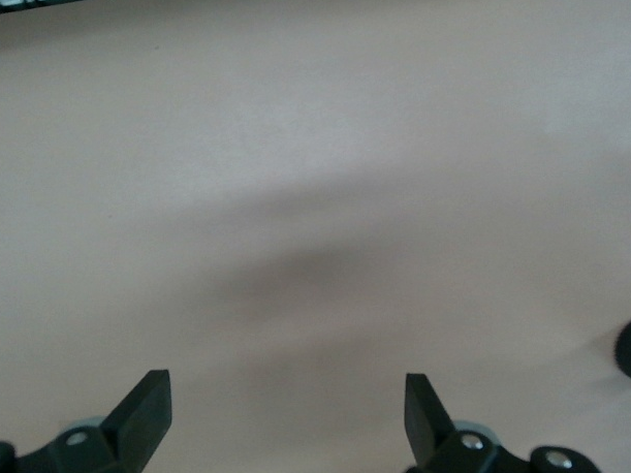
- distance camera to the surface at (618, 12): 46 centimeters.
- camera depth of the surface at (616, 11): 46 centimeters.
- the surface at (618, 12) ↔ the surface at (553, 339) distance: 40 centimeters.
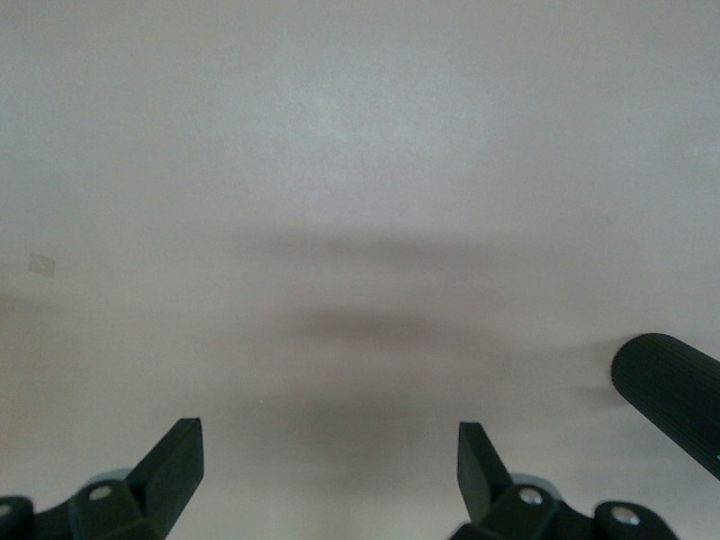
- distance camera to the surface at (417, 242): 50 centimeters.
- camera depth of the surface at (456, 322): 52 centimeters.
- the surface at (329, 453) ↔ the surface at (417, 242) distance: 29 centimeters.
